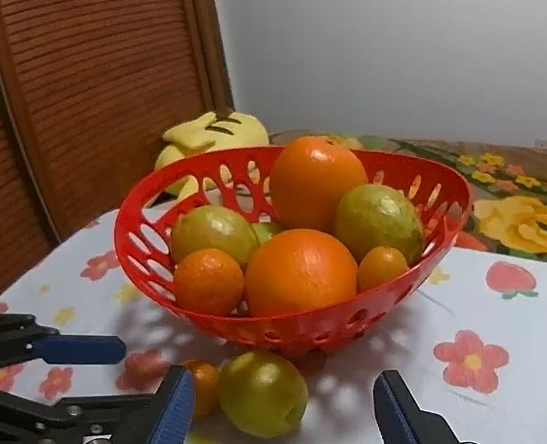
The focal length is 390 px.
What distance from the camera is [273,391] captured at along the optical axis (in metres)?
0.18

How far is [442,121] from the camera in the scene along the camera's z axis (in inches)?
73.56

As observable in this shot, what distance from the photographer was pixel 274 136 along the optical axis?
4.617 ft

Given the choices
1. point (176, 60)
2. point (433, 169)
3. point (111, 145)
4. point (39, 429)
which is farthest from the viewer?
point (176, 60)

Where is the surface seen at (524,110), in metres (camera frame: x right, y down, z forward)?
(1.252, -0.610, 1.617)

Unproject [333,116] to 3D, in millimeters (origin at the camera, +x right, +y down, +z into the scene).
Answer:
(334, -605, 2133)

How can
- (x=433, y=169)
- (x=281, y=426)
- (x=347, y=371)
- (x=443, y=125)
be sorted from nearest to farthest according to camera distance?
(x=281, y=426) → (x=347, y=371) → (x=433, y=169) → (x=443, y=125)

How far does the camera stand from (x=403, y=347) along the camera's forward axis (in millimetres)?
246

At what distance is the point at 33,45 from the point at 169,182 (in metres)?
0.70

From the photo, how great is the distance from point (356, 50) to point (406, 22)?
30.9cm

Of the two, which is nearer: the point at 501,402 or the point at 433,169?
the point at 501,402

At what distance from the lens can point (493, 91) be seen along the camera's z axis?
1652 mm

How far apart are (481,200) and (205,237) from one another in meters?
0.90

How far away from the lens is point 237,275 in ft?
0.78

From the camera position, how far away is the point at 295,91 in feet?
7.04

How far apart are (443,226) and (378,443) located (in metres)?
0.14

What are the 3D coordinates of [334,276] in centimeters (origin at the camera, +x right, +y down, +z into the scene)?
(3.5, 3.1, 21.9)

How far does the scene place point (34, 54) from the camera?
2.303ft

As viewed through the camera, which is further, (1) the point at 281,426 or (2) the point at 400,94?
(2) the point at 400,94

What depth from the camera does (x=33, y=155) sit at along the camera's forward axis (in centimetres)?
73.9

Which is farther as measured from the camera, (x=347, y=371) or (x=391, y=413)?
(x=347, y=371)

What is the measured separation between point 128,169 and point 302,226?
0.85 metres

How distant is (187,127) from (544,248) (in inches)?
38.43
